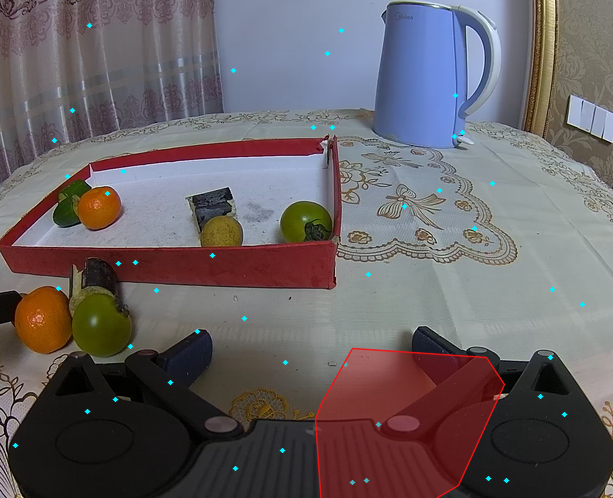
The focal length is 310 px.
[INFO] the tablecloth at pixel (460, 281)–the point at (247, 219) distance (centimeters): 17.0
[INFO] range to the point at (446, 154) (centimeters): 39.4
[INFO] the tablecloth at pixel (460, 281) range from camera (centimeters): 18.6
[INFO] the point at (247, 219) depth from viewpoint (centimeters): 25.3
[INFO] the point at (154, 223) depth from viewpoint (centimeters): 25.3
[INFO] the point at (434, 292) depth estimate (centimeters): 17.9
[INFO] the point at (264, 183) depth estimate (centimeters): 30.2
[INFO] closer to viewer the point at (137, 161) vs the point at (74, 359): point at (74, 359)
